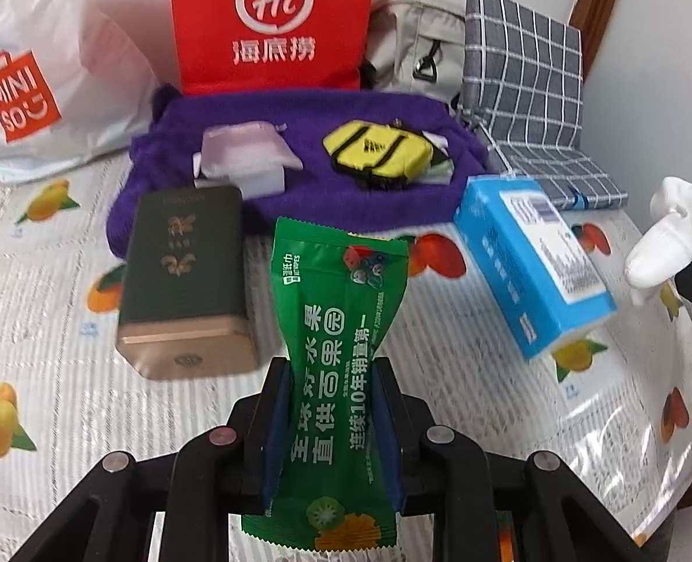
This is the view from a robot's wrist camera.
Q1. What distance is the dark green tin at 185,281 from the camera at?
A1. Roughly 0.190 metres

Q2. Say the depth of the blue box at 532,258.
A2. Roughly 0.249 metres

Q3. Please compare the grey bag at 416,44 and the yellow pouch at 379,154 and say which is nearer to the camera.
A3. The yellow pouch

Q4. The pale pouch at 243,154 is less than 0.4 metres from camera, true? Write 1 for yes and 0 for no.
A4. 1

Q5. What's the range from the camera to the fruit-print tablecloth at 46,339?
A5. Roughly 0.208 metres

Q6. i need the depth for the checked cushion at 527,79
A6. Roughly 0.389 metres

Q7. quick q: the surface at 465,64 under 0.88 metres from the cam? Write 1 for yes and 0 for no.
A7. 1

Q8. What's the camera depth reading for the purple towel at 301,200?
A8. Roughly 0.277 metres

